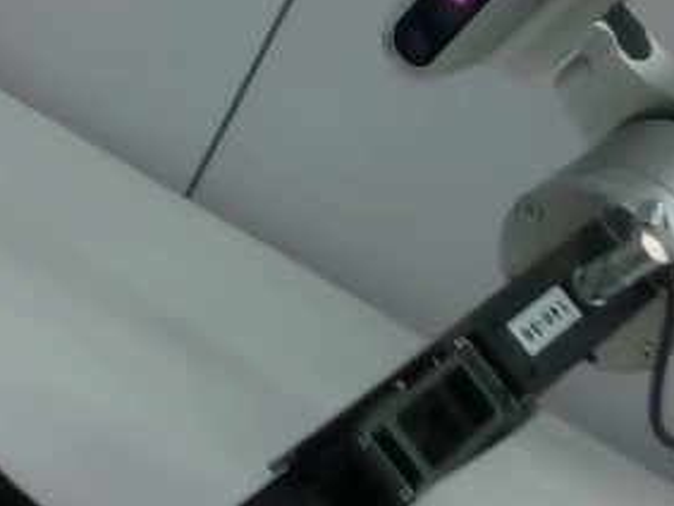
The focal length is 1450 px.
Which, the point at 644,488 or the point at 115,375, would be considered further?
the point at 644,488

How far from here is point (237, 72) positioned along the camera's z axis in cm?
81.3

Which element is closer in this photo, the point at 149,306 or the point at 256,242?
the point at 149,306

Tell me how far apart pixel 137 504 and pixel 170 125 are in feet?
1.253

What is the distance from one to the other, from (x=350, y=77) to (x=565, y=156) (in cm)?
12.2

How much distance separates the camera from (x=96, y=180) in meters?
0.768

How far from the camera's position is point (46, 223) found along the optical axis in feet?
2.204

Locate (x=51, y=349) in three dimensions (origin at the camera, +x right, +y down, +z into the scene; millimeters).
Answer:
(-109, 37, 551)

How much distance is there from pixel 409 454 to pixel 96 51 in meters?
0.505

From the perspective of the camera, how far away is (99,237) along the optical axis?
69.1cm

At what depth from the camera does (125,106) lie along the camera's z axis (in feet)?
2.717

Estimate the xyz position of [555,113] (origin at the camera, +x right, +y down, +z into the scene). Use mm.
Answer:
(114, -73, 788)

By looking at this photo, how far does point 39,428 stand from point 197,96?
0.362 m

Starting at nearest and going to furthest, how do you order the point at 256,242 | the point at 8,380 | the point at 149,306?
the point at 8,380
the point at 149,306
the point at 256,242

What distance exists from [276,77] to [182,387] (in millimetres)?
275

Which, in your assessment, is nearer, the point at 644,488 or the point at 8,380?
the point at 8,380

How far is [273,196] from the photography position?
0.826 meters

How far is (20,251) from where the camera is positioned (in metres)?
0.624

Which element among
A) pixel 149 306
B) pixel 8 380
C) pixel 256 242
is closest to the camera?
pixel 8 380

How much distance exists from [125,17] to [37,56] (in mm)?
58

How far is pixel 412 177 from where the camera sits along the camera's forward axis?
811mm

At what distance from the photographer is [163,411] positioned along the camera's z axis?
55.3cm

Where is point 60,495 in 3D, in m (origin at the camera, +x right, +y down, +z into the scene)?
(-0.088, 0.078, 0.460)
